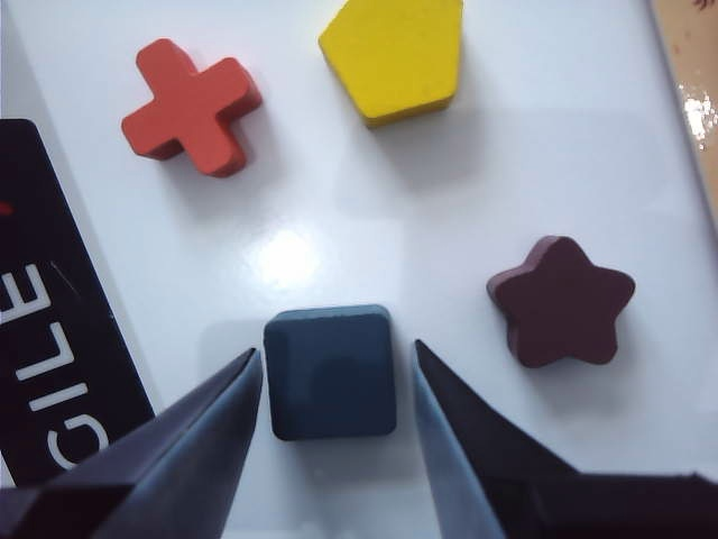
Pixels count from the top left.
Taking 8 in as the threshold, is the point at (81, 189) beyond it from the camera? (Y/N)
N
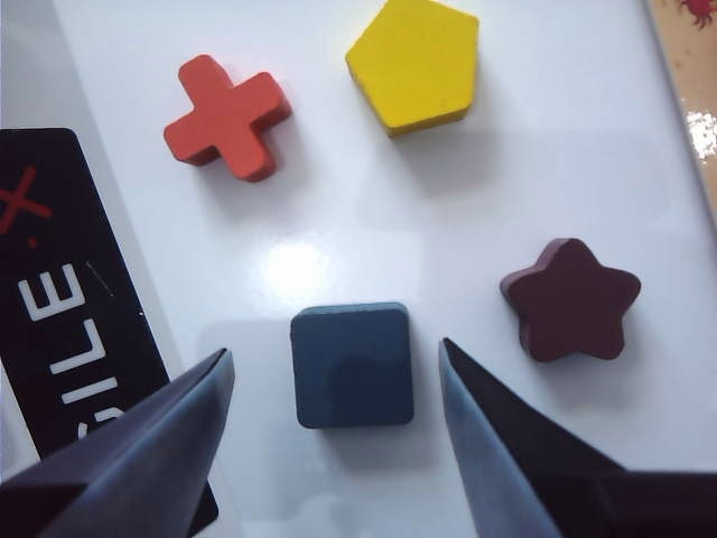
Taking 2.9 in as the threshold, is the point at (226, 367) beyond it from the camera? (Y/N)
Y
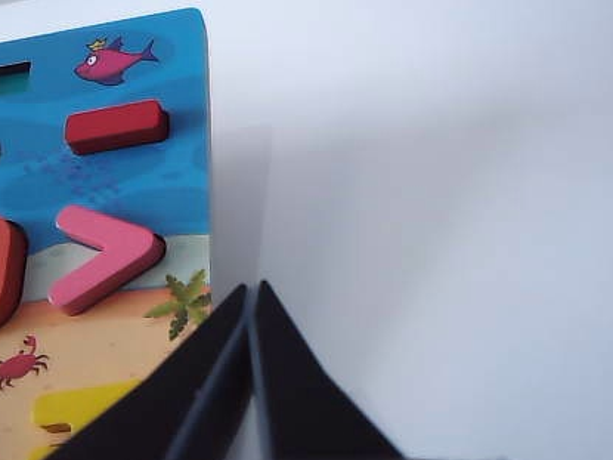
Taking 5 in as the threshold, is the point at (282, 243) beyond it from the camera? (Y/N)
Y
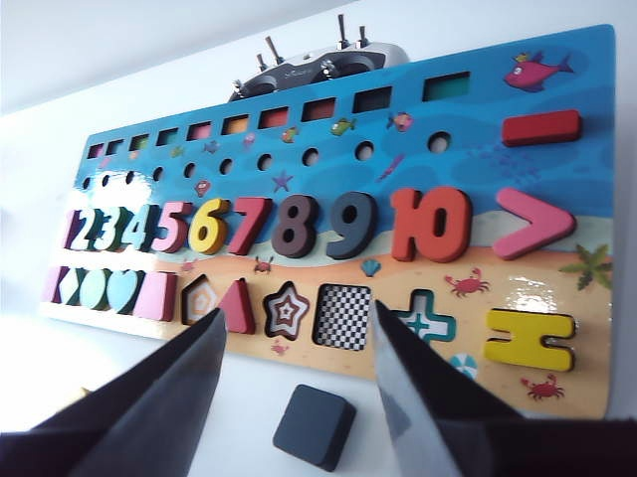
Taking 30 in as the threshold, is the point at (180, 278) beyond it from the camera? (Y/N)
N
